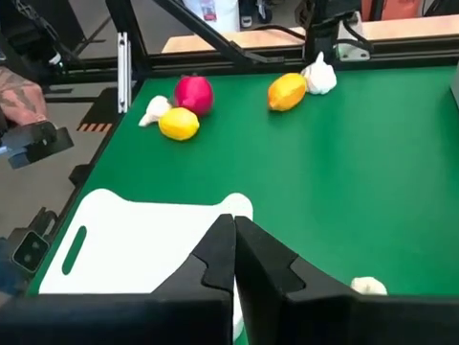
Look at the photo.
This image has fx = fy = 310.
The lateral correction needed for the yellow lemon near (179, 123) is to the left.
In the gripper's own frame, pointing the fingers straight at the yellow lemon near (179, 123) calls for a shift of 5.5 cm left and 4.2 cm down.
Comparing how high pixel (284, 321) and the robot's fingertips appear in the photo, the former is lower.
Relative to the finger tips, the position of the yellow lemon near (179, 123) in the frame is higher.
